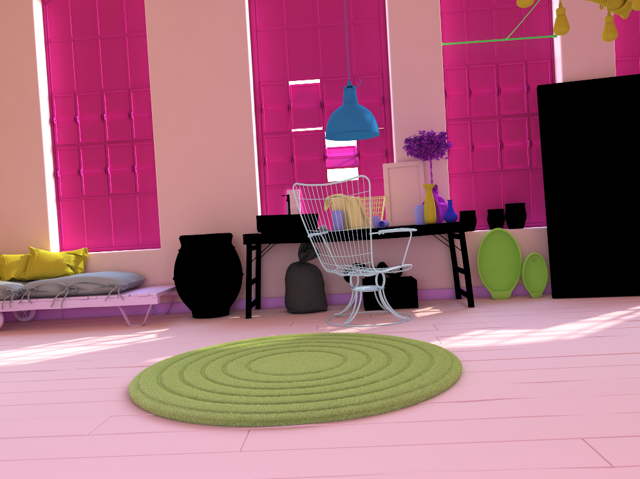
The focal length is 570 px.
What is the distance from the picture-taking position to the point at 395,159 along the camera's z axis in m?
6.13

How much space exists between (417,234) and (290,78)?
2.34 metres

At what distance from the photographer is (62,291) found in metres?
5.45

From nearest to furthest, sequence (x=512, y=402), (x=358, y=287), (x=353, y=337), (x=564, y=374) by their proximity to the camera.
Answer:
(x=512, y=402)
(x=564, y=374)
(x=353, y=337)
(x=358, y=287)

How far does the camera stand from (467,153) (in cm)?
627

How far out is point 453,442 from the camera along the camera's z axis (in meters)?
2.16

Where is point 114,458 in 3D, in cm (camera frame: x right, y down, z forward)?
(-79, 85, 219)

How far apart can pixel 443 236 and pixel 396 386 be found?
2.90 m

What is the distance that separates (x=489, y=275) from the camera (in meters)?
6.01

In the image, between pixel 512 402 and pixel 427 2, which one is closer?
pixel 512 402

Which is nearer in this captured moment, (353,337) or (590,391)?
(590,391)

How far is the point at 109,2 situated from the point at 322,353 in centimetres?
500

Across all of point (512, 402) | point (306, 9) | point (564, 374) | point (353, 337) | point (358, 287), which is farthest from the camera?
point (306, 9)

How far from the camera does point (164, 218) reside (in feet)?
20.4

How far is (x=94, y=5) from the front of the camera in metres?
6.40

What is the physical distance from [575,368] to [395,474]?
164 cm

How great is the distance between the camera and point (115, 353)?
13.8 ft

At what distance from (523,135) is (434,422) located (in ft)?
15.2

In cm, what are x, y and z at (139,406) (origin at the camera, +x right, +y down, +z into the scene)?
(-91, 84, 285)

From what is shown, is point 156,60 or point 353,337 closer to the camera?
point 353,337

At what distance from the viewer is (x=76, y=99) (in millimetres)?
6430

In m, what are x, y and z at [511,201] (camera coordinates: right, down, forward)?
(2.10, -0.42, 6.26)

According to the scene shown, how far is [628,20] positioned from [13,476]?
22.4 ft
